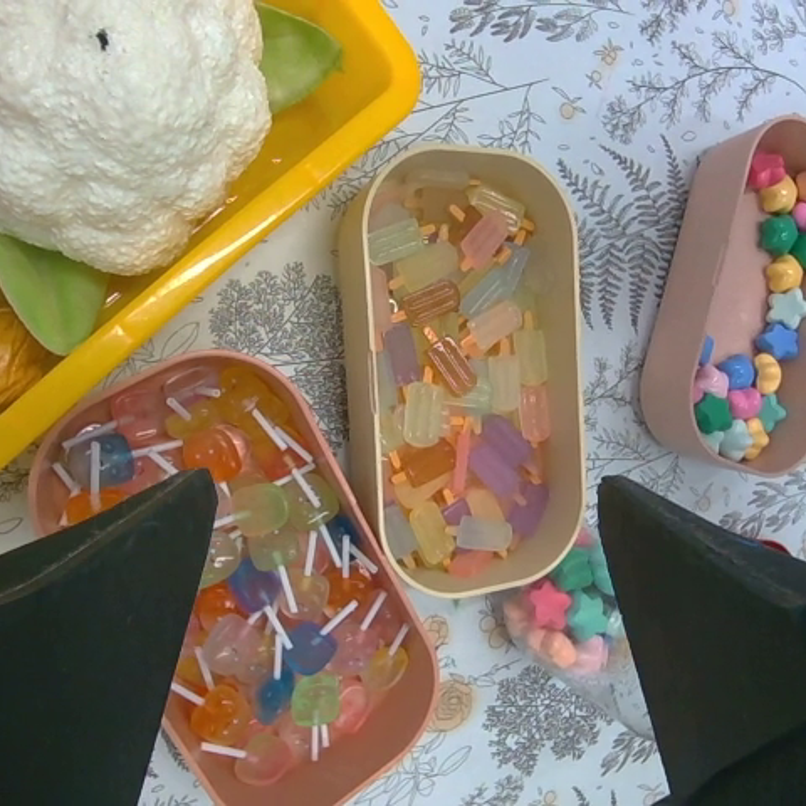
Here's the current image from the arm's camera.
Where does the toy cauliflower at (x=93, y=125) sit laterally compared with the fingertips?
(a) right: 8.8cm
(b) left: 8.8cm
(b) left: 8.8cm

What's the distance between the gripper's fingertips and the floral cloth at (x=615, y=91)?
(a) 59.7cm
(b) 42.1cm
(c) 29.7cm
(c) 29.7cm

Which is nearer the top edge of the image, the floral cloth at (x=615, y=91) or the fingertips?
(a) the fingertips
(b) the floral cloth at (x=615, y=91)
(b) the floral cloth at (x=615, y=91)

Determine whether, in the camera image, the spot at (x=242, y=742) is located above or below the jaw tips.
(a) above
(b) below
(b) below

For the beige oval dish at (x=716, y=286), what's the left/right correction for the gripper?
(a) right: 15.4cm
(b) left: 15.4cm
(a) right: 15.4cm

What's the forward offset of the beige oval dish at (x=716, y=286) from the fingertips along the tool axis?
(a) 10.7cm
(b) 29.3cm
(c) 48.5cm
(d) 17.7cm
(d) 17.7cm

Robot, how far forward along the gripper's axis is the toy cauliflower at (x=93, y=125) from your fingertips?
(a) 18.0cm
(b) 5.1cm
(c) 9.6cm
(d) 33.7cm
(c) 9.6cm

